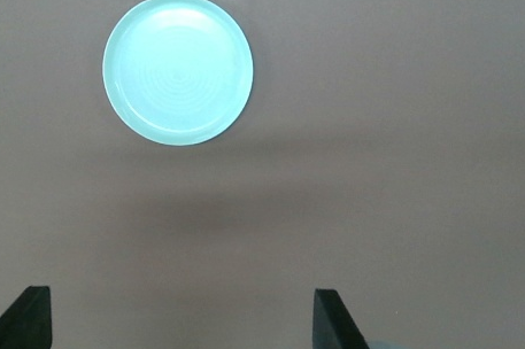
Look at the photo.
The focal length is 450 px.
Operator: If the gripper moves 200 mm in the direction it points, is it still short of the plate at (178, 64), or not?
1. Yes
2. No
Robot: 1. Yes
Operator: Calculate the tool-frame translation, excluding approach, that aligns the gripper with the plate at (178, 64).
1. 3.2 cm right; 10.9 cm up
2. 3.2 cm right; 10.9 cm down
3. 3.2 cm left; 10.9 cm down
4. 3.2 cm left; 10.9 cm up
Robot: 4. 3.2 cm left; 10.9 cm up
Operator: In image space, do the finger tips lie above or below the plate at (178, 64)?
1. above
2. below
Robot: 2. below
